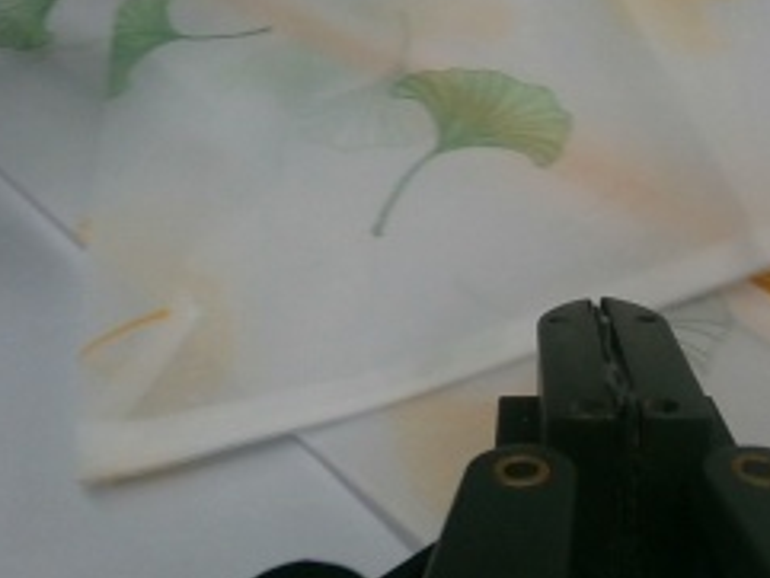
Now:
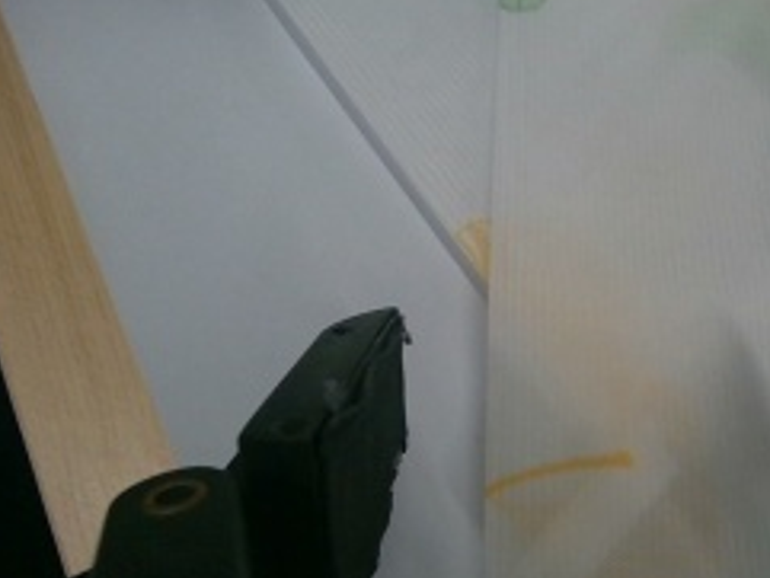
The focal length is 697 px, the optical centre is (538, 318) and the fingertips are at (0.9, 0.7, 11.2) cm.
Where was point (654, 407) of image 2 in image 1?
[185, 281]
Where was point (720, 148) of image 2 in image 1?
[243, 135]
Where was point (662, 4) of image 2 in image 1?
[211, 70]
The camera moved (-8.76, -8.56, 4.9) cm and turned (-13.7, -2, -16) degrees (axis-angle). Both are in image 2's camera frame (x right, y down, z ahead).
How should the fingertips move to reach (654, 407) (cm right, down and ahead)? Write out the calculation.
Match in image 1: (185, 281)
Lens distortion: small
Corrected for the turn = (185, 281) rotated by (13.7, 2, 16) degrees = (243, 14)
Disparity in x = 243 - 654 = -411 px
Pixels from centre = 243 - 538 = -295 px
Depth = (focal length * move right - pixels from centre * move ahead) / disparity = (697 * (-8.76) - (-295) * 4.9) / (-411) = (-6105.72 - (-1445.5)) / (-411) = -4660.22 / (-411) = 11.3 cm
Right of the camera = (x - centre x) * depth / focal length = (654 - 538) * 11.3 / 697 = 1.9 cm
Down from the camera = (y - centre y) * depth / focal length = (407 - 318) * 11.3 / 697 = 1.4 cm
From the fingertips = (right, down, depth) - fingertips = (1.9, 1.4, 11.3) - (0.9, 0.7, 11.2) = (1.0, 0.7, 0.1) cm
If I closed now, would that point be between the fingertips? yes
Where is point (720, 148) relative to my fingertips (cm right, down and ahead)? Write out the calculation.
Match in image 1: (243, 135)
Lens distortion: small
Corrected for the turn = (243, 135) rotated by (13.7, 2, 16) degrees = (332, -135)
Disparity in x = 332 - 720 = -388 px
Pixels from centre = 332 - 538 = -206 px
Depth = (focal length * move right - pixels from centre * move ahead) / disparity = (697 * (-8.76) - (-206) * 4.9) / (-388) = (-6105.72 - (-1009.4)) / (-388) = -5096.32 / (-388) = 13.1 cm
Right of the camera = (x - centre x) * depth / focal length = (720 - 538) * 13.1 / 697 = 3.4 cm
Down from the camera = (y - centre y) * depth / focal length = (148 - 318) * 13.1 / 697 = -3.2 cm
From the fingertips = (right, down, depth) - fingertips = (3.4, -3.2, 13.1) - (0.9, 0.7, 11.2) = (2.5, -3.9, 1.9) cm
If I closed now, would that point be between the fingertips? no
